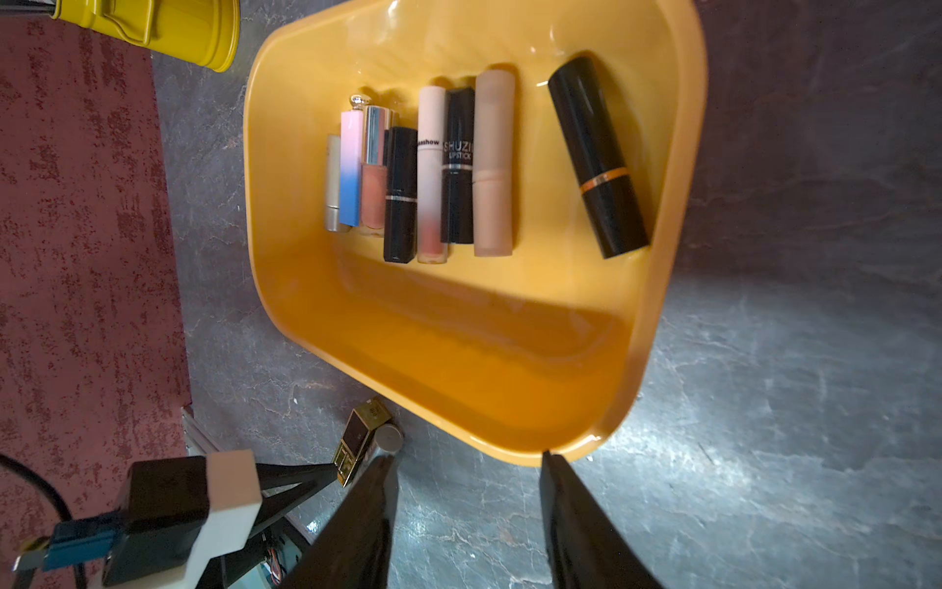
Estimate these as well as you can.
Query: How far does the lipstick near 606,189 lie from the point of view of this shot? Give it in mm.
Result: Looks like 137mm.
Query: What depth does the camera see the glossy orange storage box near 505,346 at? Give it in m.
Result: Estimated at 0.194m.
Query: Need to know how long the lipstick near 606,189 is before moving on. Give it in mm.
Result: My estimate is 78mm.
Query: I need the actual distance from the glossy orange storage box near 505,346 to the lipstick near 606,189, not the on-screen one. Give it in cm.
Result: Estimated: 9.7cm.
